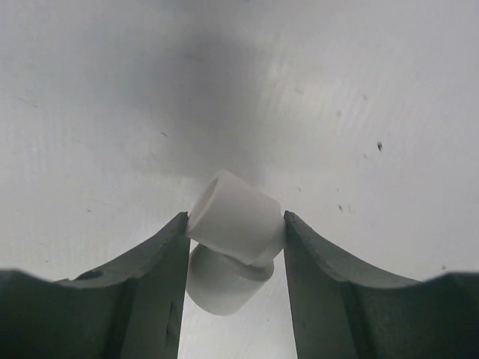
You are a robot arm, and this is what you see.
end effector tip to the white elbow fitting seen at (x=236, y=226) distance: 3 cm
